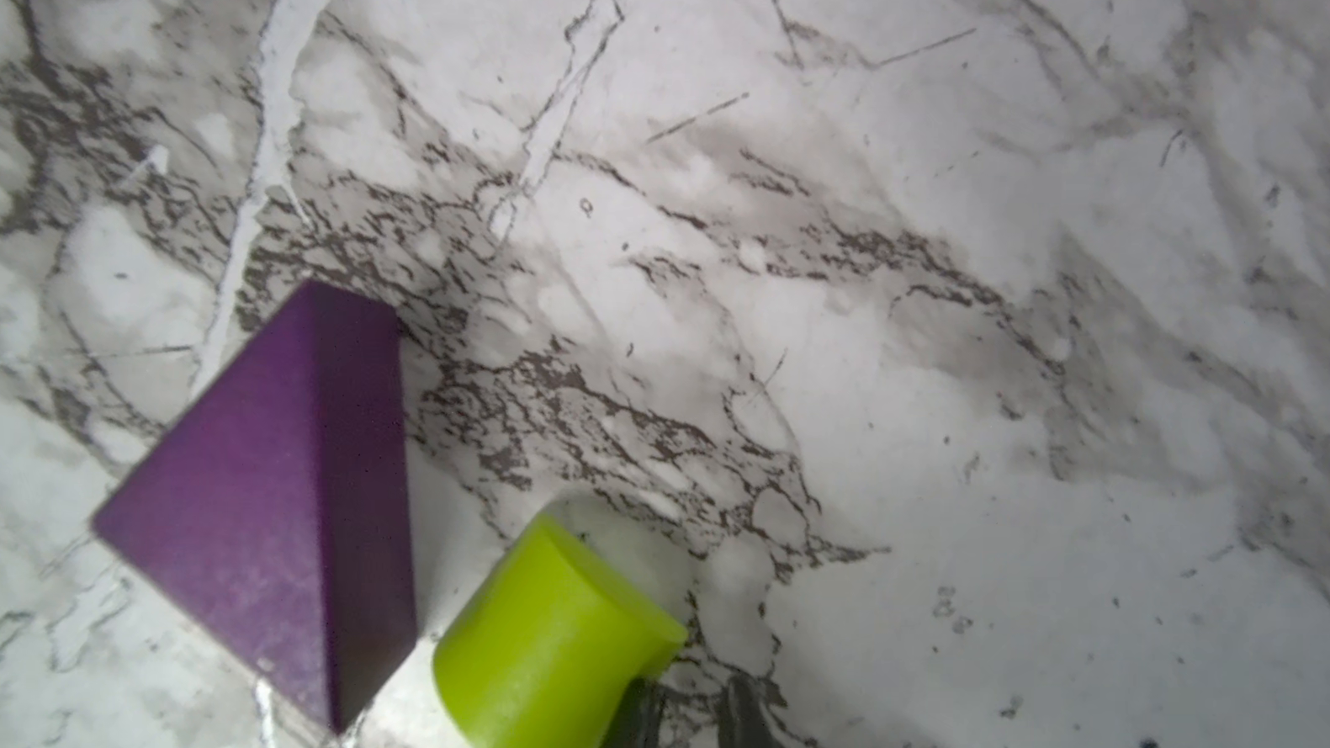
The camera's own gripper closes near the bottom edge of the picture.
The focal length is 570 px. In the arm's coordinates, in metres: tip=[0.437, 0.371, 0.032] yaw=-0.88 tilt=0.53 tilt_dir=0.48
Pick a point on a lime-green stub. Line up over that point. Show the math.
Lime-green stub: pixel (550, 658)
Where the gripper would land: (689, 688)
Offset right in the image ≈ -0.025 m
Offset up in the image ≈ 0.012 m
Image right, in the arm's axes = (cos(yaw), sin(yaw)) = (cos(-0.88), sin(-0.88)) = (0.637, -0.771)
Image up, in the arm's axes = (-sin(yaw), cos(yaw)) = (0.771, 0.637)
Move = offset right · image right + offset up · image up = -0.025 · (0.637, -0.771) + 0.012 · (0.771, 0.637) = (-0.007, 0.027) m
New position = tip + move = (0.437, 0.371) + (-0.007, 0.027) = (0.430, 0.398) m
Distance to move = √((-0.007)² + 0.027²) = 0.028 m
Already lined up (within 0.02 m)? 0.028 ≥ 0.02, so no
